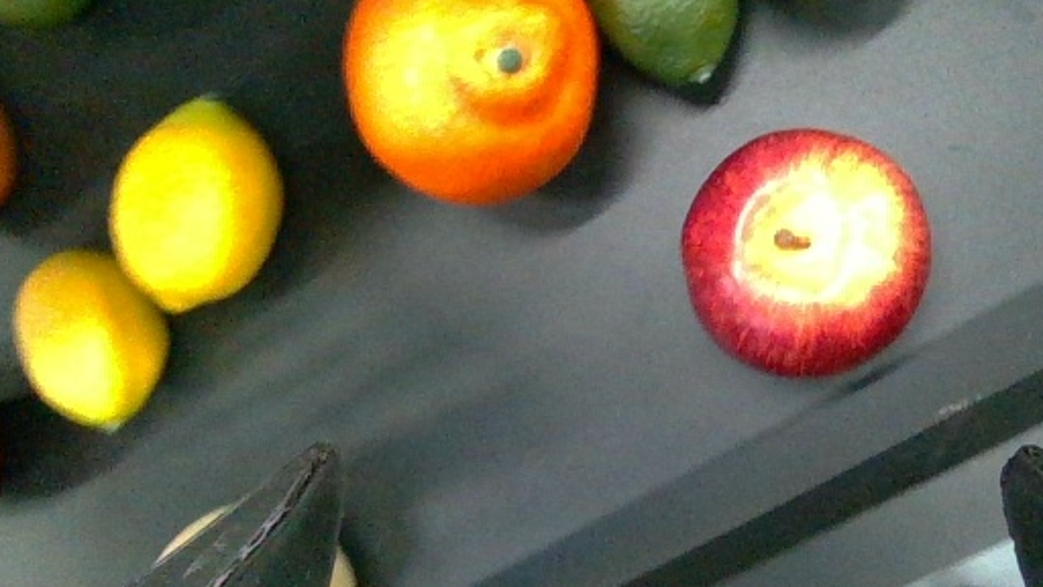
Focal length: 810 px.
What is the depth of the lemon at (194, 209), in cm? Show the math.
Actual size ≈ 8.0 cm
Edge pixels: (129, 276), (264, 140)
Size in pixels = sqrt((264 - 129)^2 + (276 - 140)^2) = 192 px
Distance = focal length * actual size / size in pixels = 810 * 8.0 / 192 = 33.8 cm
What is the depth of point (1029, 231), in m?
0.285
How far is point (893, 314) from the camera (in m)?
0.253
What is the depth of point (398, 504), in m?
0.354
